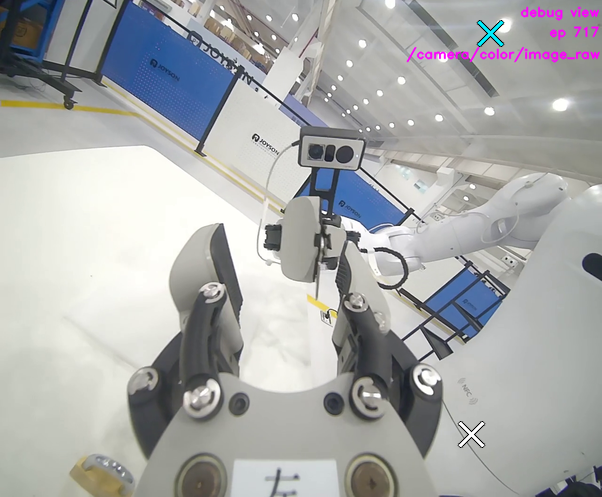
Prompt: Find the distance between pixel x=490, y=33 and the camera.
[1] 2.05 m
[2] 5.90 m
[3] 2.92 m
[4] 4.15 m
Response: [3]

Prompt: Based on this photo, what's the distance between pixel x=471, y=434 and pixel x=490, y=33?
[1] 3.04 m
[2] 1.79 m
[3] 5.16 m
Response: [3]

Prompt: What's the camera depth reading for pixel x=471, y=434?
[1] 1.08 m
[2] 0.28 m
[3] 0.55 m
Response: [2]

